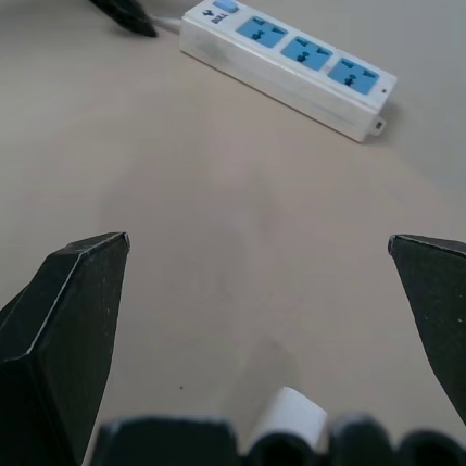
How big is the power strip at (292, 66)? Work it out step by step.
Physical span ≈ 16.9 cm
Edge pixels: (186, 13), (380, 110)
Span in the image = √((380 − 186)² + (110 − 13)²) = 217 px
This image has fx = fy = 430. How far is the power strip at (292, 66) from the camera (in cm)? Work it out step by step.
Depth = focal length × physical span / span in the image = 430 × 16.9 / 217 = 33.5 cm
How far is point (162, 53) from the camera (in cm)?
36.6
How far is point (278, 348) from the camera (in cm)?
22.2
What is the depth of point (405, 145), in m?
0.341
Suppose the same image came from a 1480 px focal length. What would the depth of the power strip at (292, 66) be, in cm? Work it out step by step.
Depth = focal length × physical span / span in the image = 1480 × 16.9 / 217 = 115.3 cm
